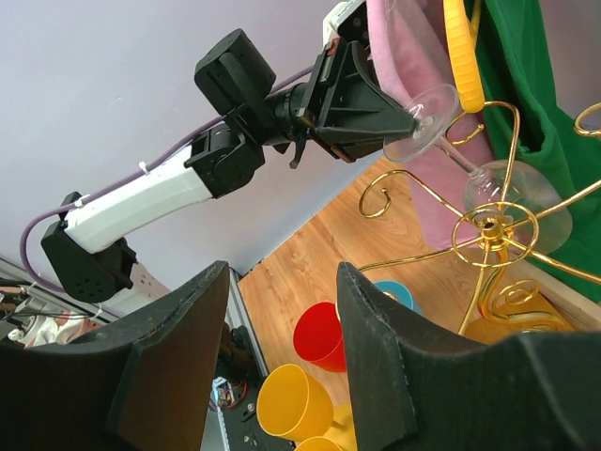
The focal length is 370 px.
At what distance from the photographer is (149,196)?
434 millimetres

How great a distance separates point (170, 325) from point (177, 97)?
2.444 feet

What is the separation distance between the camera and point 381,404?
2.92 inches

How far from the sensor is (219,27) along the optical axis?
0.70 metres

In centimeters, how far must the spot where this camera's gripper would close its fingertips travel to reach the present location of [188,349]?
6.0

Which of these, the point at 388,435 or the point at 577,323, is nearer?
the point at 388,435

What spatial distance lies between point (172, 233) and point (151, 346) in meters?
0.86

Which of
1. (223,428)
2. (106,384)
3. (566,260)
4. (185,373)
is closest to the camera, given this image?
(106,384)

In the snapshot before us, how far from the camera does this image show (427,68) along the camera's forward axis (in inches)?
12.06

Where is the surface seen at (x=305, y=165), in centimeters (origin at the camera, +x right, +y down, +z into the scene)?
(2.0, -14.3, 91.4)

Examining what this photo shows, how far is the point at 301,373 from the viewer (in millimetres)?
475

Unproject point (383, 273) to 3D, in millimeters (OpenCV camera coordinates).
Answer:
(162, 96, 690)

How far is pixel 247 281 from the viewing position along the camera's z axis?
3.004 feet

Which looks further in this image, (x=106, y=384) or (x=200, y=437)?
(x=200, y=437)

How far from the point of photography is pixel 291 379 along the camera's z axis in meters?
0.50

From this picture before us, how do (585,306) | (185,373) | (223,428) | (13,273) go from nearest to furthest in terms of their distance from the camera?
1. (185,373)
2. (585,306)
3. (223,428)
4. (13,273)

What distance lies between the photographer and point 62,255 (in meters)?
0.44

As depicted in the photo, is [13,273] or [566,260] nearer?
[566,260]

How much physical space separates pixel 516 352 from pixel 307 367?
2.224 ft

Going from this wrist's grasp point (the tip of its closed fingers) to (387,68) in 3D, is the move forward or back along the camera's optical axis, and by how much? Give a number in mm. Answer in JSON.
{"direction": "forward", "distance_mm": 144}

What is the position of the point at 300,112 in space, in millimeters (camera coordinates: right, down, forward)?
(2, -97, 321)

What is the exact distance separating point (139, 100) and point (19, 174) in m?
0.28

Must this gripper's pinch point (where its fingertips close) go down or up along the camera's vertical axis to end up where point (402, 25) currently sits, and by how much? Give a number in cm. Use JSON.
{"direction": "up", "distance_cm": 17.6}

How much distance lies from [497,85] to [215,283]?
310mm

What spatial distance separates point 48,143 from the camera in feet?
2.30

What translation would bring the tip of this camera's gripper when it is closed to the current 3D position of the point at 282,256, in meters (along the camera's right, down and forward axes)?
(-0.032, 0.061, 0.748)

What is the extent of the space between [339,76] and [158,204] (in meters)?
0.26
